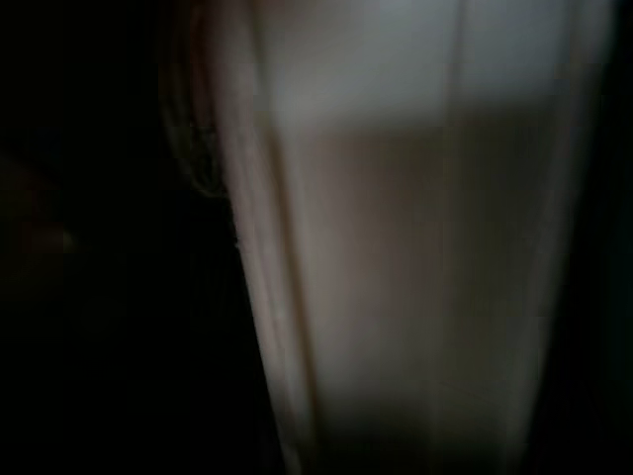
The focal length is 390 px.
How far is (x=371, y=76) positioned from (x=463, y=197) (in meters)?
0.018

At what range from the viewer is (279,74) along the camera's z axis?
1.78 inches

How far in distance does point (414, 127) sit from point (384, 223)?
12 millimetres

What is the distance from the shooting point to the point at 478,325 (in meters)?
0.051

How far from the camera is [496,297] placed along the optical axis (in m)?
0.050

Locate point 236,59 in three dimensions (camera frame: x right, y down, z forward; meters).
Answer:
(-0.009, -0.021, 0.046)

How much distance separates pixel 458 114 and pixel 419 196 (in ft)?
0.034

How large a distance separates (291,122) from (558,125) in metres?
0.032

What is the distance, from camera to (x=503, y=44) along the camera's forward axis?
4.4 centimetres

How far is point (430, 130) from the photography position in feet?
0.150

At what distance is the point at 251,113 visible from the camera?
0.153 feet

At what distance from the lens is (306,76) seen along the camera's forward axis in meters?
0.045

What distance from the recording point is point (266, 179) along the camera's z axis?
0.048 meters

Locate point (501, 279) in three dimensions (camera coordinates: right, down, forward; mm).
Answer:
(24, 5, 50)

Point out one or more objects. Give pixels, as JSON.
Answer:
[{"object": "white box", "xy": [396, 247]}]
